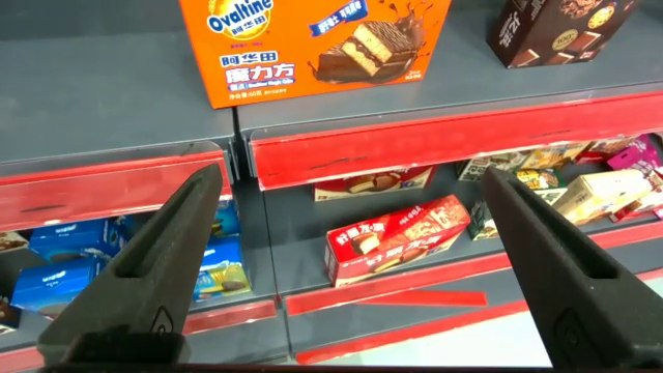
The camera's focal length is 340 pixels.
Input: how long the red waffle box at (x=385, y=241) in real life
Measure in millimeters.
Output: 255 mm
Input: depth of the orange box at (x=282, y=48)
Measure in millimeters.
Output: 229 mm
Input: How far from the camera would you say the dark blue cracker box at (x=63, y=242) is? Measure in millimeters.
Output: 473 mm
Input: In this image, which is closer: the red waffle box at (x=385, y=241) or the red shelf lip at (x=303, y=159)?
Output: the red shelf lip
